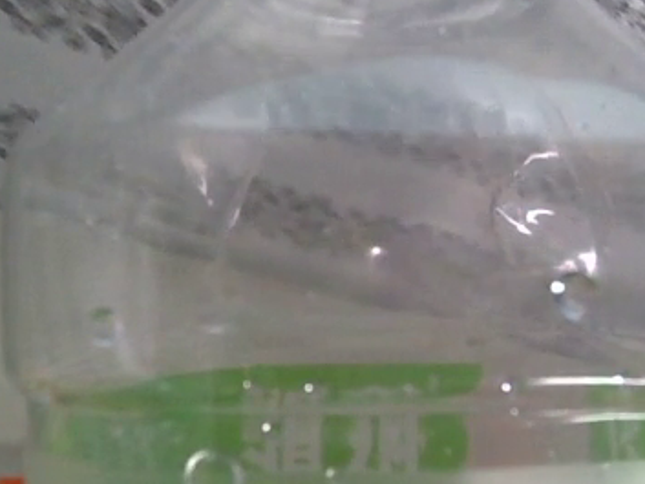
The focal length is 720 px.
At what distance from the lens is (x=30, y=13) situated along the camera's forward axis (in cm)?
52.1

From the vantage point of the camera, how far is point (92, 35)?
1.738 ft

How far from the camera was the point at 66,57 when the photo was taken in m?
0.543

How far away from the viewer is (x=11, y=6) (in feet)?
1.704

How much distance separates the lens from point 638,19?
1.594ft
